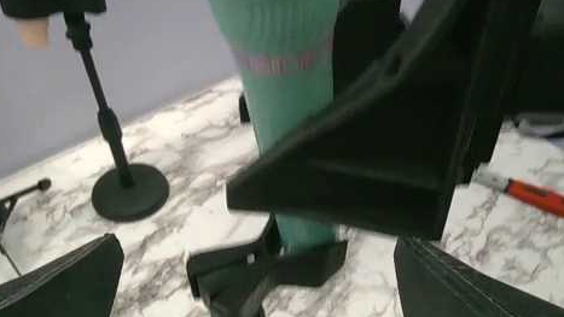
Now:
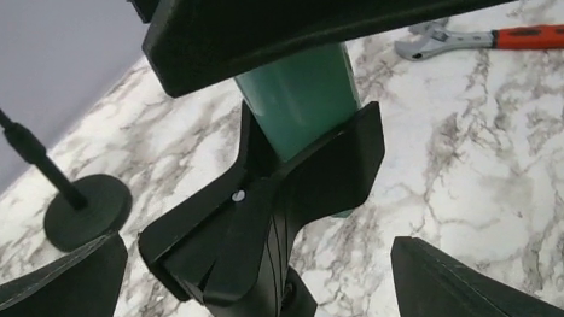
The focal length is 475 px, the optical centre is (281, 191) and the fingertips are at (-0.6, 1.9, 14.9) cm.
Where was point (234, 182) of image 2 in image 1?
[252, 249]
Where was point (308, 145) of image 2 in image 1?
[299, 248]
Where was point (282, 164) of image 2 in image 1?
[281, 252]
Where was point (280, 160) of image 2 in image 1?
[282, 249]
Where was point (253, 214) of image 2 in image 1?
[255, 271]
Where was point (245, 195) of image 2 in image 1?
[254, 259]
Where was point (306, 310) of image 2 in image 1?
out of view
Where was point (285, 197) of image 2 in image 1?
[274, 270]
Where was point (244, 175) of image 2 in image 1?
[259, 247]
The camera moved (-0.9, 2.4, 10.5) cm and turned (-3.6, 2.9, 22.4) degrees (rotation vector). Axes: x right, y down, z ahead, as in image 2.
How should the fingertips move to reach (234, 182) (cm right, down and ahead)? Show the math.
In image 1: (252, 249)
Lens distortion: small
With the camera's turn undone = (252, 249) rotated by (3.6, -2.9, -22.4) degrees = (247, 231)
Disparity in y = 231 − 182 = 49 px
Pixels from centre = 231 − 191 = 40 px
Depth = (focal length × move down − pixels from centre × move ahead) / disparity = (475 × 2.4 − 40 × 10.5) / 49 = (1140 − 420) / 49 = 720 / 49 = 14.7 cm
Right of the camera = (x − centre x) × depth / focal length = (234 − 281) × 14.7 / 475 = -1.5 cm
Down from the camera = (y − centre y) × depth / focal length = (182 − 191) × 14.7 / 475 = -0.3 cm
Offset = (right, down, depth) − fingertips = (-1.5, -0.3, 14.7) − (-0.6, 1.9, 14.9) = (-0.9, -2.2, -0.2) cm
If I closed now, would that point be between the fingertips? no
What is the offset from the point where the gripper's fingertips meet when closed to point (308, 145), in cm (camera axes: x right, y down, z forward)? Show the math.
In image 1: (299, 248)
Lens distortion: small
With the camera's turn undone = (299, 248) rotated by (3.6, -2.9, -22.4) degrees = (290, 212)
Disparity in y = 212 − 145 = 67 px
Pixels from centre = 212 − 191 = 21 px
Depth = (focal length × move down − pixels from centre × move ahead) / disparity = (475 × 2.4 − 21 × 10.5) / 67 = (1140 − 220.5) / 67 = 919.5 / 67 = 13.7 cm
Right of the camera = (x − centre x) × depth / focal length = (308 − 281) × 13.7 / 475 = 0.8 cm
Down from the camera = (y − centre y) × depth / focal length = (145 − 191) × 13.7 / 475 = -1.3 cm
Offset = (right, down, depth) − fingertips = (0.8, -1.3, 13.7) − (-0.6, 1.9, 14.9) = (1.4, -3.2, -1.2) cm
If I closed now, would that point be between the fingertips? no
